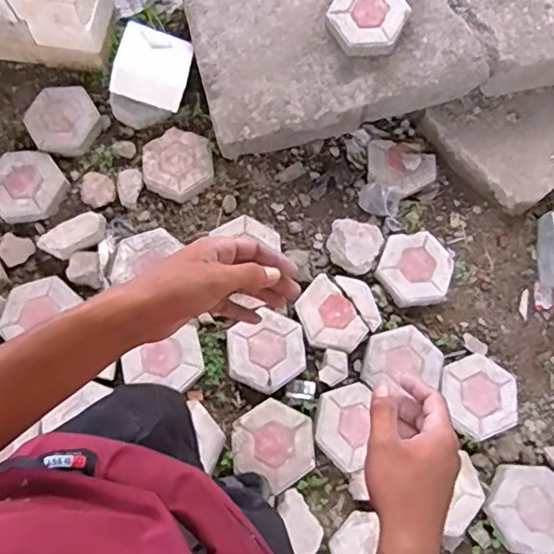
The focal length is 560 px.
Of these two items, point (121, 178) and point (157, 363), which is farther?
point (121, 178)

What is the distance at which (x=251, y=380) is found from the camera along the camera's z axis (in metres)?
1.465

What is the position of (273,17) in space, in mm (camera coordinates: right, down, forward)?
(-9, -744, 1563)

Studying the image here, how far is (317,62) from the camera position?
1539 mm

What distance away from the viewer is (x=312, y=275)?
157.0 cm

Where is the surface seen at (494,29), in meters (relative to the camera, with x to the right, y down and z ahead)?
(0.600, -0.685, 1.512)

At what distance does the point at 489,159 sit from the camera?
1.610 meters

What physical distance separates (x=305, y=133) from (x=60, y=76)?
805 mm

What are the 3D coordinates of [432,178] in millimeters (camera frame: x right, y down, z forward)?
(470, -297, 1675)

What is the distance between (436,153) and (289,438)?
3.086 ft

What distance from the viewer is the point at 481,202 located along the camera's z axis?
167.5cm

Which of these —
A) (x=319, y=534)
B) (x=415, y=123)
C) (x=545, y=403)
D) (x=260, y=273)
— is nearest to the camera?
(x=260, y=273)

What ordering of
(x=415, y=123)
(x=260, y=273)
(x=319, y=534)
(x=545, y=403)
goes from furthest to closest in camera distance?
(x=415, y=123) → (x=545, y=403) → (x=319, y=534) → (x=260, y=273)

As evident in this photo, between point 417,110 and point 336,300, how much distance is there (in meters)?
0.617

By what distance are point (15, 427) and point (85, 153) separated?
1.355 m

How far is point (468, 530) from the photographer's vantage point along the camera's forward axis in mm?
1428

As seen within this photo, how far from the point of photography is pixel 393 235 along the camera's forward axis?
1596 millimetres

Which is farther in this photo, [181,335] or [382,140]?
[382,140]

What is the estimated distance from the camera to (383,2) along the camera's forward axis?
58.03 inches

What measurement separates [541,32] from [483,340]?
863 mm

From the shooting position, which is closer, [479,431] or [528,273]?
[479,431]

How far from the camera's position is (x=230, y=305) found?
52.2 centimetres

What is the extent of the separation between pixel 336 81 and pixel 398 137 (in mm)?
308
